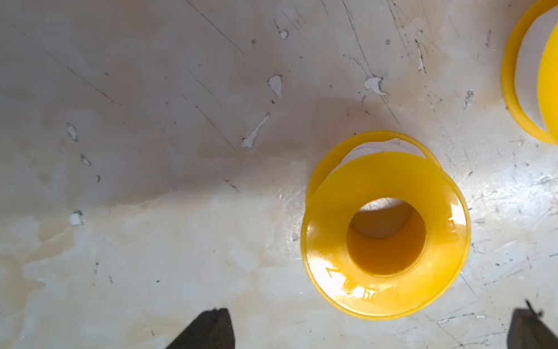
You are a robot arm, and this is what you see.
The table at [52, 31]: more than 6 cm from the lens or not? yes
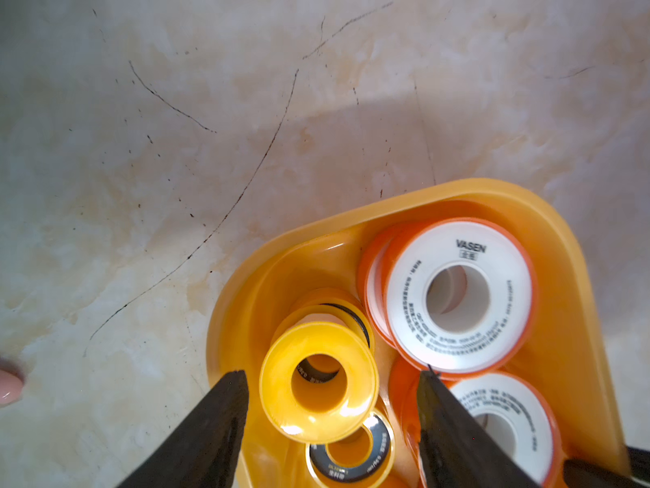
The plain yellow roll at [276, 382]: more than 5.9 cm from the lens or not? yes
